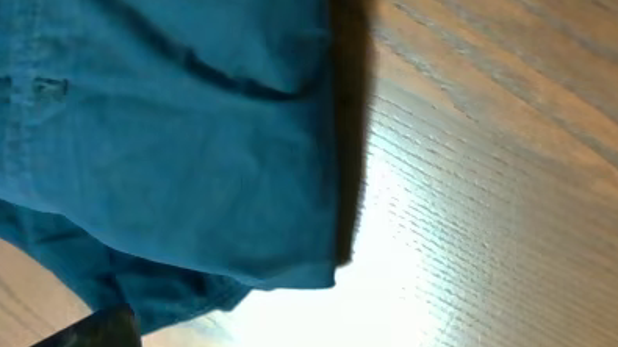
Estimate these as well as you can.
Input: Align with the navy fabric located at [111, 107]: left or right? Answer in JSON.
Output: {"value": "left"}
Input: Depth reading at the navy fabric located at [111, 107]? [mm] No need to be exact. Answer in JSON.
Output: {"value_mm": 226}
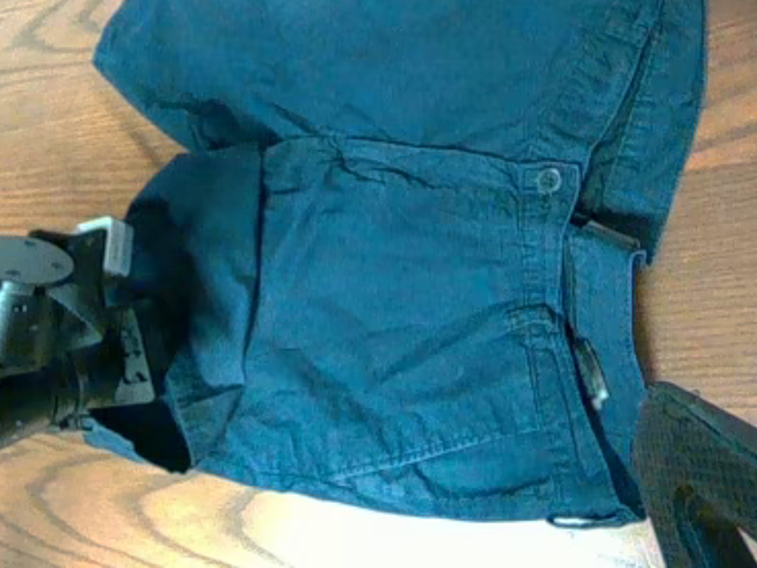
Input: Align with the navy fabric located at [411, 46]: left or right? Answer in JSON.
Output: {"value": "right"}
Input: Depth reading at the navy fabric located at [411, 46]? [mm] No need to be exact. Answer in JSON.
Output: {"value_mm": 495}
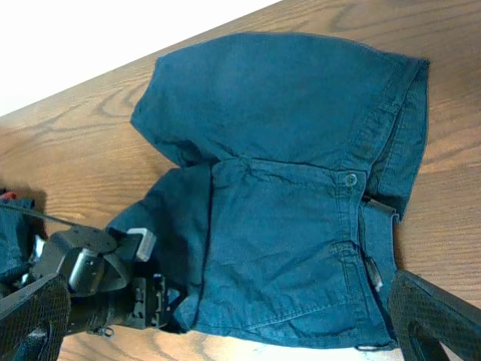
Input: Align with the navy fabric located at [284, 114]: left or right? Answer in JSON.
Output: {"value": "right"}
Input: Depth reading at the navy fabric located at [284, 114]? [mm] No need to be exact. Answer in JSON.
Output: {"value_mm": 512}
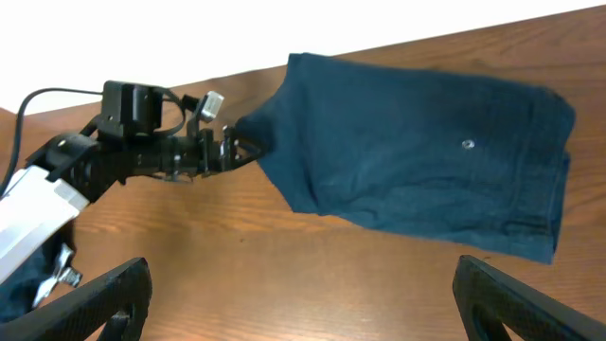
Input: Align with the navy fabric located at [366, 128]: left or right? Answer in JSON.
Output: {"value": "right"}
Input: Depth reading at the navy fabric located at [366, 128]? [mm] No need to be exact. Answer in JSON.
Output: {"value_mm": 518}
